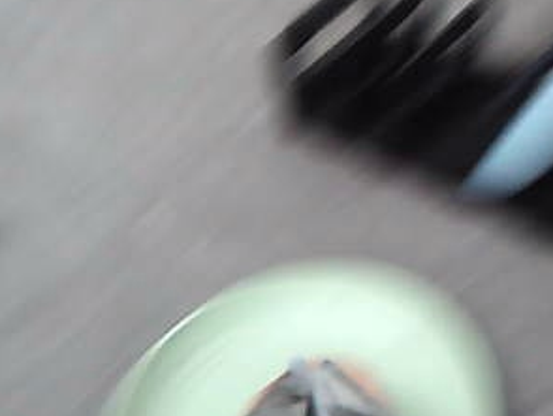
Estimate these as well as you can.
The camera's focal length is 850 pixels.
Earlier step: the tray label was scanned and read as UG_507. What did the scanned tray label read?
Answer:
UG_507
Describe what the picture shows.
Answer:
A blurry view of a pale green, round dish with something grey and orange-brown at its lower edge, on a grey surface, with a black object and a light blue shape at the upper right.
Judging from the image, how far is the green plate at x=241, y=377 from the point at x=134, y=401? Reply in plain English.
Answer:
I'd say 64 millimetres.
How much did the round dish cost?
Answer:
The photo can't tell me what the dish cost.
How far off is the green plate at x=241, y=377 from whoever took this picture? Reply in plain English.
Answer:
The camera is 486 millimetres from the green plate at x=241, y=377.
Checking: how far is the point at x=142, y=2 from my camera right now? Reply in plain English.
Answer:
Its depth is about 805 millimetres.
